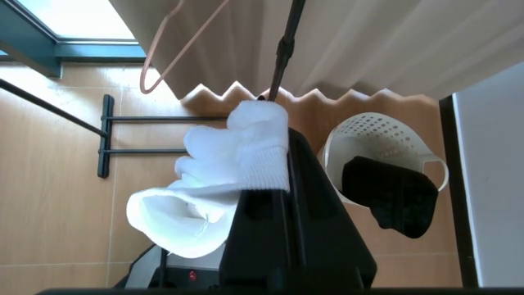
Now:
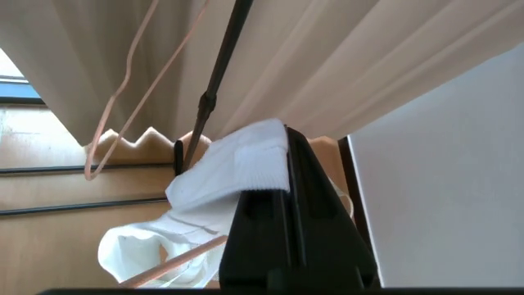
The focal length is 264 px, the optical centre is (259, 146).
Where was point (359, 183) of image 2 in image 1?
[462, 151]
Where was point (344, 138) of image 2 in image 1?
[447, 97]
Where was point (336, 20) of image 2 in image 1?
out of view
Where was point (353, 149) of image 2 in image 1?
[458, 111]
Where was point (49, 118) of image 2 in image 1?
[154, 74]
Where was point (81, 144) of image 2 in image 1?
[177, 98]
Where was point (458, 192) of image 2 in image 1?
out of view
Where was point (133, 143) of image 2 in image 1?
[220, 96]
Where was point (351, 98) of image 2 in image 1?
[462, 45]
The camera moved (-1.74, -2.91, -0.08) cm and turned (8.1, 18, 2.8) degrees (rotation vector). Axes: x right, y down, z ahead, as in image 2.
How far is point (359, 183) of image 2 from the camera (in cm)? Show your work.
In image 1: (462, 151)
Lens distortion: small
With the camera's turn undone = (462, 151) rotated by (-8.1, -18, -2.8) degrees = (355, 178)
Disparity in y = 178 − 183 = -5 px, too small to triangulate
Depth by eye ≈ 151.4 cm
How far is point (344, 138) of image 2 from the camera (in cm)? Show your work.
In image 1: (447, 97)
Lens distortion: small
With the camera's turn undone = (447, 97) rotated by (-8.1, -18, -2.8) degrees = (339, 134)
Disparity in x = 339 − 344 = -5 px, too small to triangulate
Depth by eye ≈ 161.5 cm
